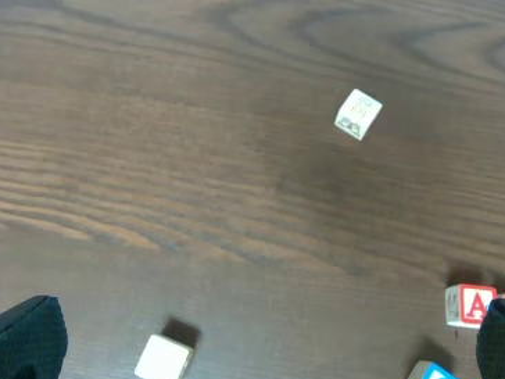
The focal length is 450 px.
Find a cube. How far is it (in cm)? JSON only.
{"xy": [466, 299], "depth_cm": 35.0}
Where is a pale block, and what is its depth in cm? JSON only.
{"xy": [358, 111], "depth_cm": 41.0}
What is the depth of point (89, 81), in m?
0.451
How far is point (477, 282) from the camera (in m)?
0.386
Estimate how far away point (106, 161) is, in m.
0.419
